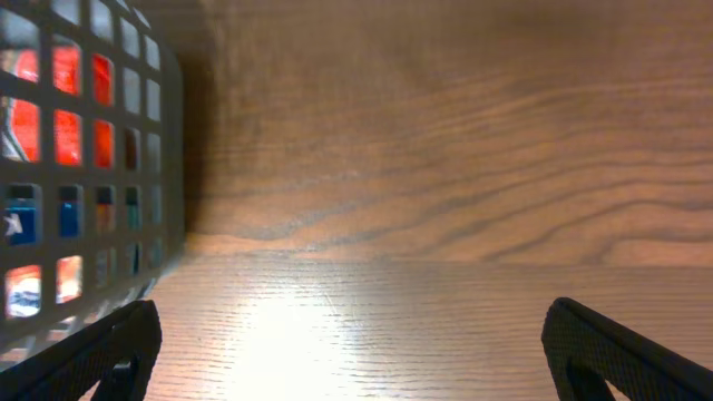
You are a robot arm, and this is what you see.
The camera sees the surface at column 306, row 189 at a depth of 11 in.
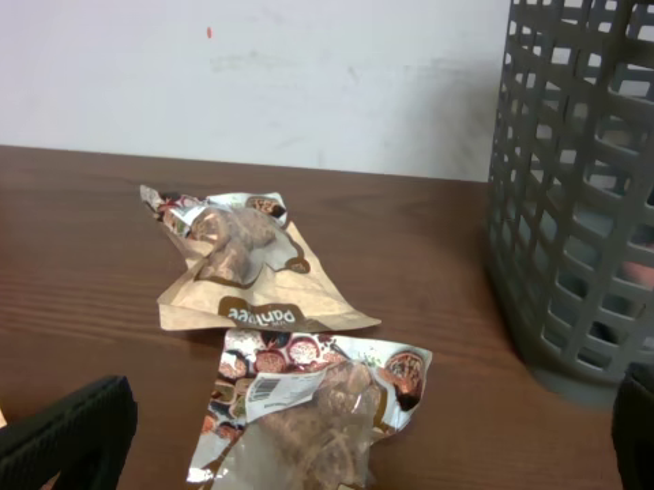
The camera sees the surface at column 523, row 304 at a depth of 12 in.
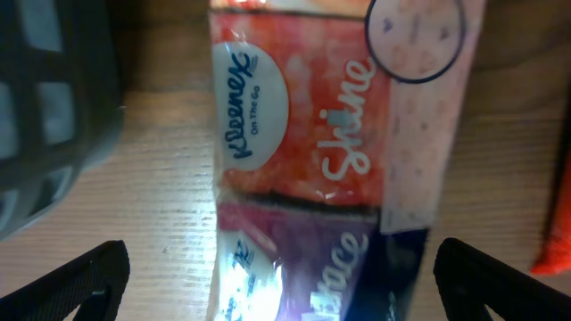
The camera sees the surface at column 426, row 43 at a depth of 3 in.
